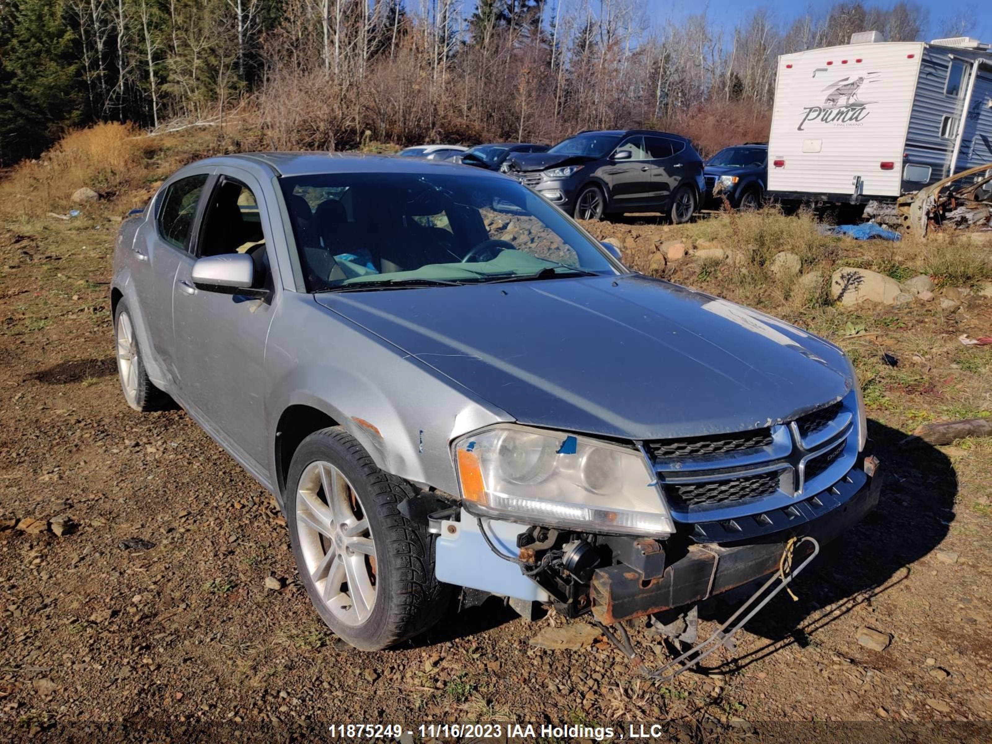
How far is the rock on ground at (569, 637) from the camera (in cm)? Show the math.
Opposite edges: (529, 642), (601, 633)
Actual span ~ 27.1 cm
Span in pixels = sqrt((601 - 529)**2 + (642 - 633)**2) = 73 px
Focal length ~ 780 px
Depth = focal length * actual span / span in pixels = 780 * 27.1 / 73 = 289.6 cm
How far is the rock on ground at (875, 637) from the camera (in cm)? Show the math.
Opposite edges: (856, 632), (890, 644)
Actual span ~ 13.8 cm
Span in pixels = sqrt((890 - 856)**2 + (644 - 632)**2) = 36 px
Depth = focal length * actual span / span in pixels = 780 * 13.8 / 36 = 299.0 cm
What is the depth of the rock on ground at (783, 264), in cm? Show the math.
Opposite edges: (769, 265), (802, 265)
Actual span ~ 33.9 cm
Span in pixels = 802 - 769 = 33 px
Depth = focal length * actual span / span in pixels = 780 * 33.9 / 33 = 801.3 cm
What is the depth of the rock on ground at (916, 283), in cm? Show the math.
Opposite edges: (903, 288), (932, 281)
Actual span ~ 31.1 cm
Span in pixels = sqrt((932 - 903)**2 + (288 - 281)**2) = 30 px
Depth = focal length * actual span / span in pixels = 780 * 31.1 / 30 = 808.6 cm
